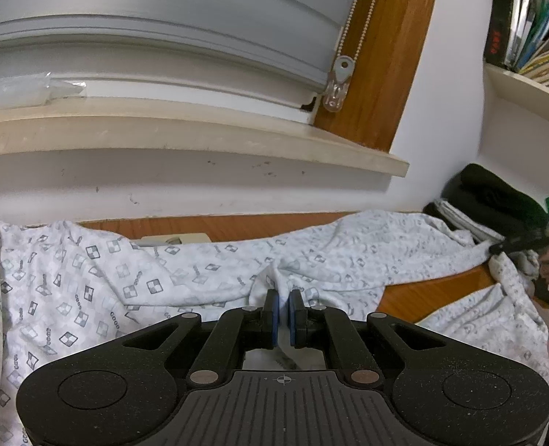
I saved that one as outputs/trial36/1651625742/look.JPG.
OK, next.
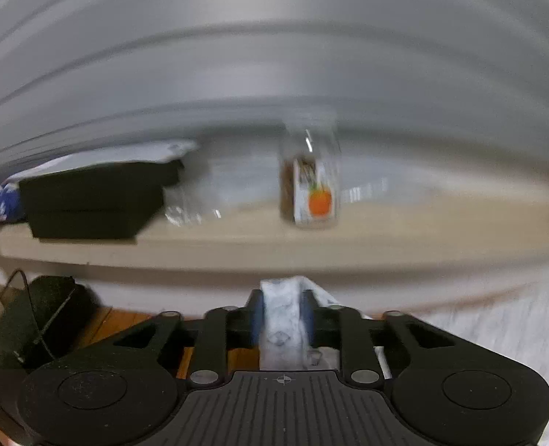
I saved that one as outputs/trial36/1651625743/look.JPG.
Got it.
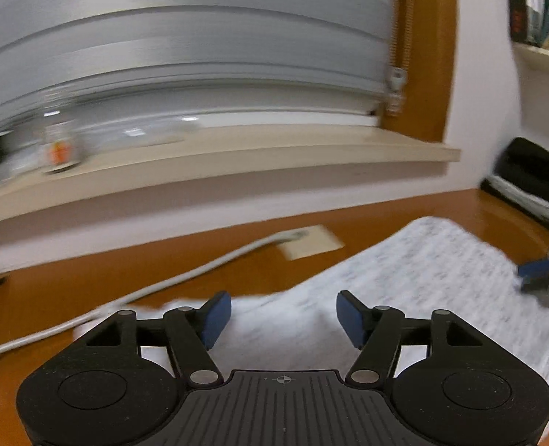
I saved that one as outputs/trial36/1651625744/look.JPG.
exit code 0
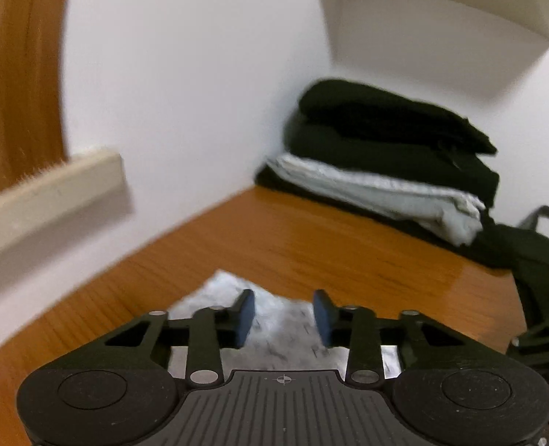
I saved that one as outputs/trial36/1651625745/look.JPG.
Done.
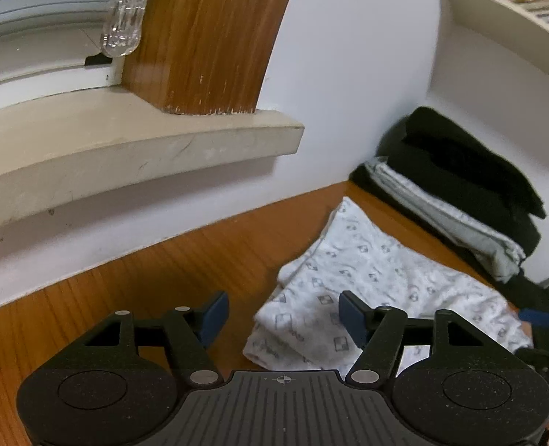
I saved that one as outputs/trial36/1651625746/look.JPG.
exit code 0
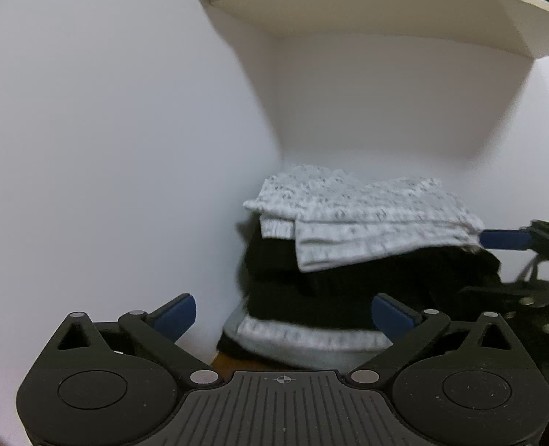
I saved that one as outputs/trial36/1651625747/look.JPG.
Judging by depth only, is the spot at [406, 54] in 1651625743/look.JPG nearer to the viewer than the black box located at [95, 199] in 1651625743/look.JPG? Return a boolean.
False
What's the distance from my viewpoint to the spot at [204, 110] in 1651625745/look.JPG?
28.7cm
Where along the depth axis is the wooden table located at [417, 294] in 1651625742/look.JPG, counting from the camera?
27.3cm
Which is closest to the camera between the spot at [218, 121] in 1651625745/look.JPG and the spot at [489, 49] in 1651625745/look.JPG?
The spot at [218, 121] in 1651625745/look.JPG
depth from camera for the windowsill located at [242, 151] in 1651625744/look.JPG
27.2cm
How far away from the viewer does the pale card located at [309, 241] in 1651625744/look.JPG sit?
33.5cm
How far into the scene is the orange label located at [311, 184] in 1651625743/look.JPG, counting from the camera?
20.7cm
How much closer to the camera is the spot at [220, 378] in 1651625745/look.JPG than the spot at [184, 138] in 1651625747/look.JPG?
18.9cm
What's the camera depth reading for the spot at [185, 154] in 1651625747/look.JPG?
25.3cm
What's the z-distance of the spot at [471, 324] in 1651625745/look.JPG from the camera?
19.9cm
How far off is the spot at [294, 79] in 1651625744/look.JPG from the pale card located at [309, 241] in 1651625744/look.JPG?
23.2cm
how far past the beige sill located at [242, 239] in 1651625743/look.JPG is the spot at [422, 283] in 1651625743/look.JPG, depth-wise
6.4cm
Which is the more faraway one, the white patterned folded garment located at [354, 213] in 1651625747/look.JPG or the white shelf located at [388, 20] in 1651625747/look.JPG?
The white shelf
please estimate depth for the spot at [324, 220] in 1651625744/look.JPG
38.1cm
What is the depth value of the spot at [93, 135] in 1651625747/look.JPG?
15.3cm
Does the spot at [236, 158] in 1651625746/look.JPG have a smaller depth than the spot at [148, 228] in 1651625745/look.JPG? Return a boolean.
True
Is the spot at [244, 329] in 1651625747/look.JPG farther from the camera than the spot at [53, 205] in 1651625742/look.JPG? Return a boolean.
True
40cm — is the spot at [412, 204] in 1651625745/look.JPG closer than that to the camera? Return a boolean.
True
